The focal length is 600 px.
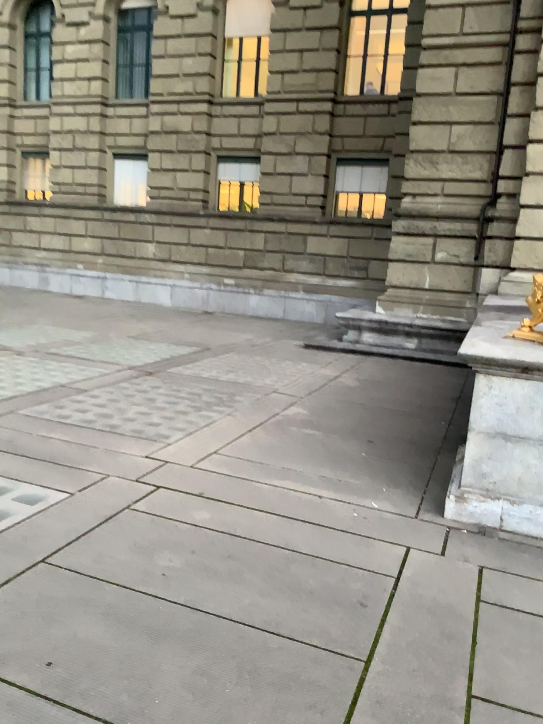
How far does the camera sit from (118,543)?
329 centimetres

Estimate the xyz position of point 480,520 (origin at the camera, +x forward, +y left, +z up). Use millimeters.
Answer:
(3883, -1361, -1076)

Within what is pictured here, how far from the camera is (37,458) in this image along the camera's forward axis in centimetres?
442

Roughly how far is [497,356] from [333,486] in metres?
1.49

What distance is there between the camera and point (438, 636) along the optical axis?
8.77ft

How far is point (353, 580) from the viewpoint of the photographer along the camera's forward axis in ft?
10.2

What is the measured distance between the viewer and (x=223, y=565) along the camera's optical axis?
3.15 meters

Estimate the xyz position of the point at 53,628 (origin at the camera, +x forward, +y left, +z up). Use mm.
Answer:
(2523, 911, -1151)

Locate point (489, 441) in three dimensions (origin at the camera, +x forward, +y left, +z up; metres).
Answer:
(3.93, -1.43, -0.57)

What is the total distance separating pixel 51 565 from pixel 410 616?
5.81ft

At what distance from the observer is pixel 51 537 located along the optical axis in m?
3.28

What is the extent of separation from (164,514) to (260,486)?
85cm

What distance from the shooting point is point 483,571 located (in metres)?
3.32

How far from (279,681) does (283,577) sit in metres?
0.79

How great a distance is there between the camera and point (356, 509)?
402 cm

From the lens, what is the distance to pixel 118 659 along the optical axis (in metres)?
2.37
